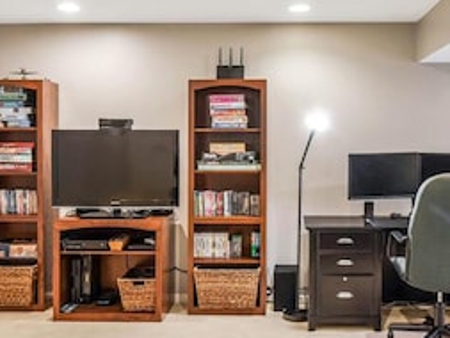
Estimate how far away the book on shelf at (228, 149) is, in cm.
449.6
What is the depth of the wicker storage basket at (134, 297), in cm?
414.8
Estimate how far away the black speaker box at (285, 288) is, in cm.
429.7
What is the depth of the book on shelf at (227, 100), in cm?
446.1
